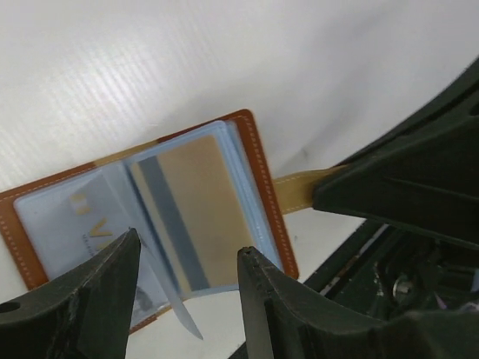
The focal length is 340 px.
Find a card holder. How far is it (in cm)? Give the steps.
Pixel: (194, 188)
Endpoints: (21, 273), (274, 192)
Size in pixels = √((274 − 21)² + (273 − 192)²) = 266 px
Actual size ≈ 14.3 cm
Distance = focal length × actual size ÷ size in pixels = 340 × 14.3 ÷ 266 = 18.3 cm
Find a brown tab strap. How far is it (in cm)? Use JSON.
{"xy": [292, 188], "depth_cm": 18.6}
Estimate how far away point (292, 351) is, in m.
0.063
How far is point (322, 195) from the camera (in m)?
0.176
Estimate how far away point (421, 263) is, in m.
0.333
